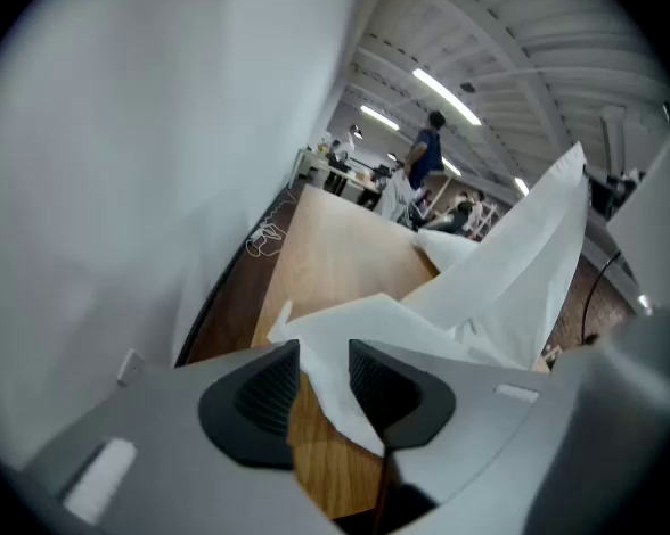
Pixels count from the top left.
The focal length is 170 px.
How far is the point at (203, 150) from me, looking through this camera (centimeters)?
37.1 cm

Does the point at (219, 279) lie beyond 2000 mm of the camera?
no

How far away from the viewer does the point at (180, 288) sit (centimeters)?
53.2 cm

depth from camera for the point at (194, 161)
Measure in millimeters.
354 mm

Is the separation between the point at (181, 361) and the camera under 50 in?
yes

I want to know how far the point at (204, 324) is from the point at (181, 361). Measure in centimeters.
24.2 cm

